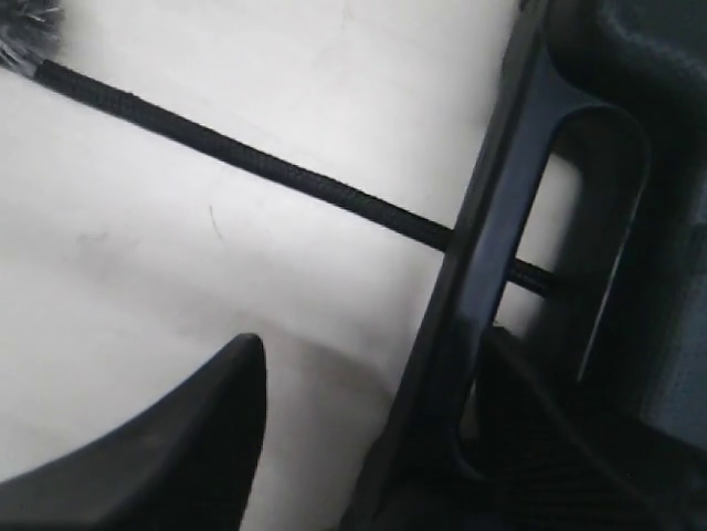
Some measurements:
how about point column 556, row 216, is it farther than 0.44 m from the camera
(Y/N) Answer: N.
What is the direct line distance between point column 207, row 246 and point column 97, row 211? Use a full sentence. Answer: Point column 97, row 211 lies at a distance from point column 207, row 246 of about 0.035 m.
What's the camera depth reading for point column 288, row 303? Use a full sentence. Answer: By my estimate, point column 288, row 303 is 0.178 m from the camera.
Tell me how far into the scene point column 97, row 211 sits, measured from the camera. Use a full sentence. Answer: Looking through the camera, point column 97, row 211 is about 0.171 m away.
